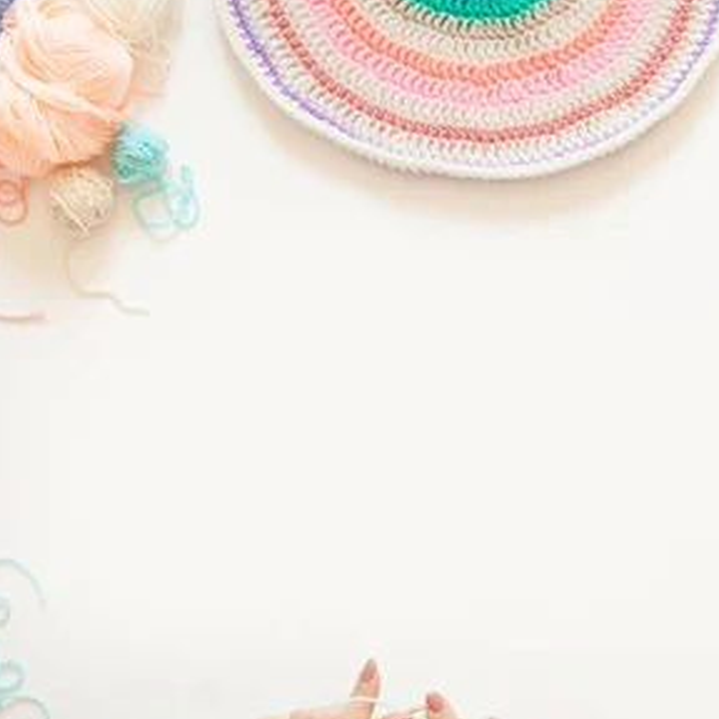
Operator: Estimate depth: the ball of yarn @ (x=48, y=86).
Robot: 37.2 inches
